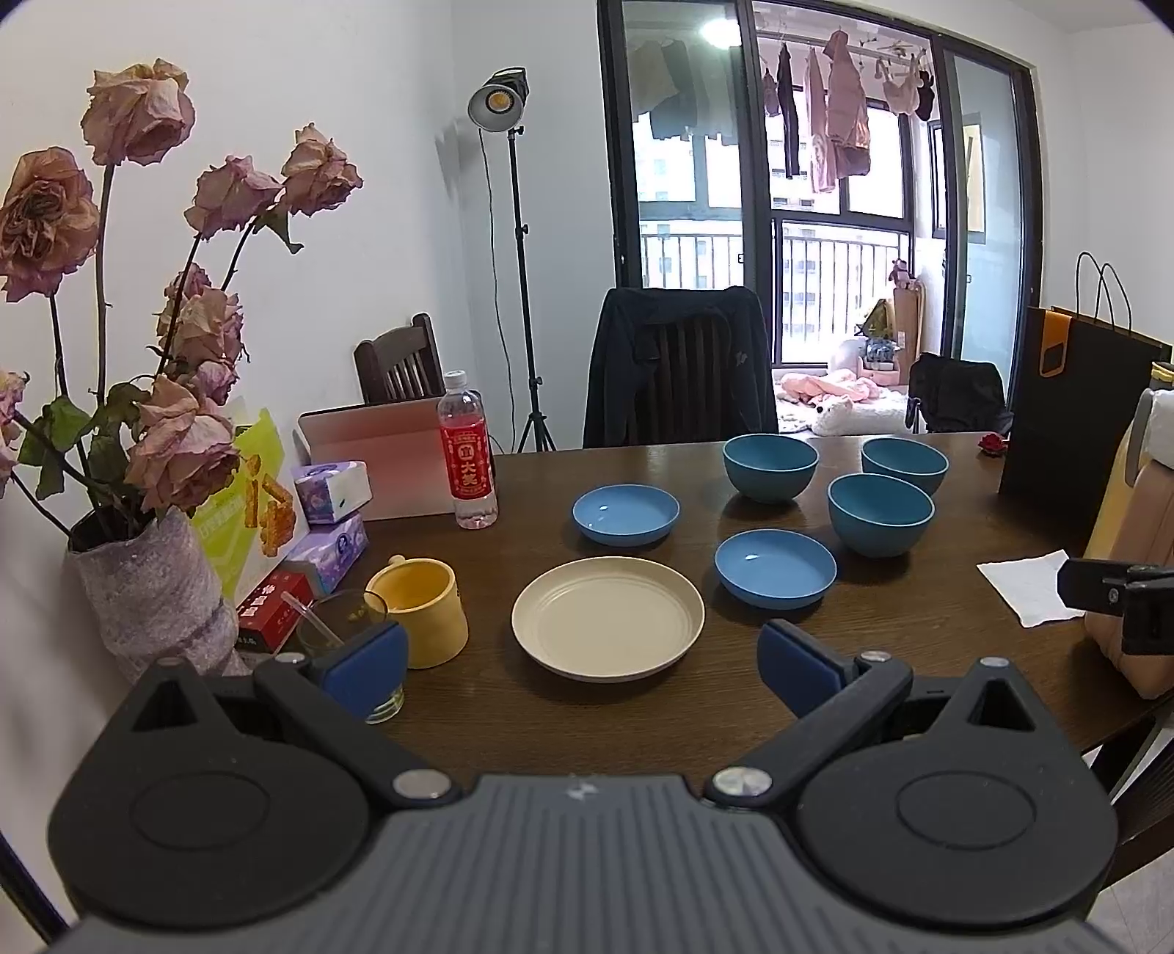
In the real world, the longest dimension of the red-labelled bottle at (468, 463) is about 9.1 inches.
A straight line from the red-labelled bottle at (468, 463) to the cream plate at (607, 617) would be 12.0 inches long.
From the image, the width of the red-labelled bottle at (468, 463) is estimated at 2.6 inches.
For the yellow mug at (419, 611) versus the cream plate at (607, 617), the deeper object is the cream plate.
Between the red-labelled bottle at (468, 463) and the dark wooden table at (918, 610), the more distant from the lens is the red-labelled bottle.
